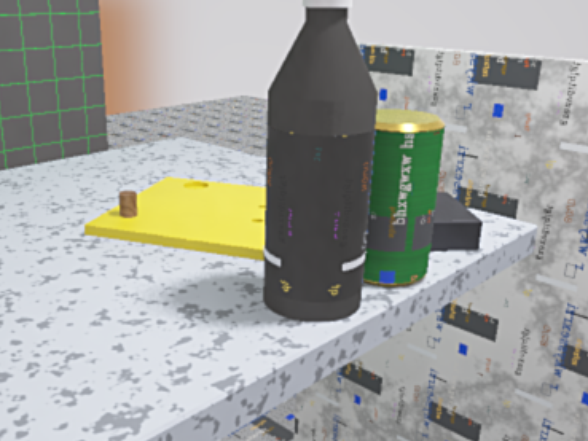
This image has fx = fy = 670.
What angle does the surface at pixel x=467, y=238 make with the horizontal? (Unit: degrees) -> 90
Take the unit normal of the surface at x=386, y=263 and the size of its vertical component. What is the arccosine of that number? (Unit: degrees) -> 90
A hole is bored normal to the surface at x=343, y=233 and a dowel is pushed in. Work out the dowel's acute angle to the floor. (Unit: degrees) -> 0
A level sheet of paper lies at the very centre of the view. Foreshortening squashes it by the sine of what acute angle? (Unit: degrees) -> 19
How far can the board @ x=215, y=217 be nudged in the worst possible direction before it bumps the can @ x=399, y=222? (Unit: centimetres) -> 5
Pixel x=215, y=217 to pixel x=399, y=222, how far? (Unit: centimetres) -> 19
